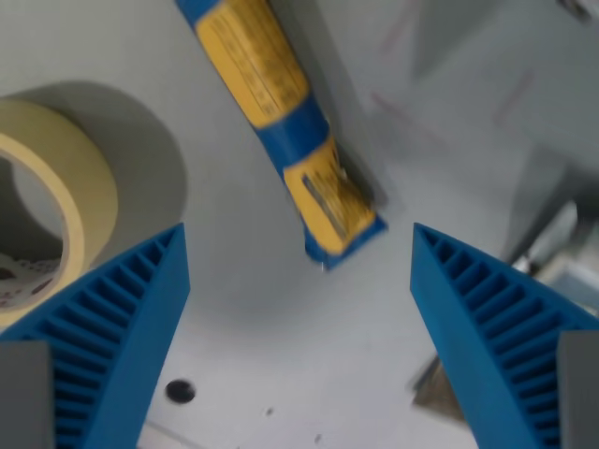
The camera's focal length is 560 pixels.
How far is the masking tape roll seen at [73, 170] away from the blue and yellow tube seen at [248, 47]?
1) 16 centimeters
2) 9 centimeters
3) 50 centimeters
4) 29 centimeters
2
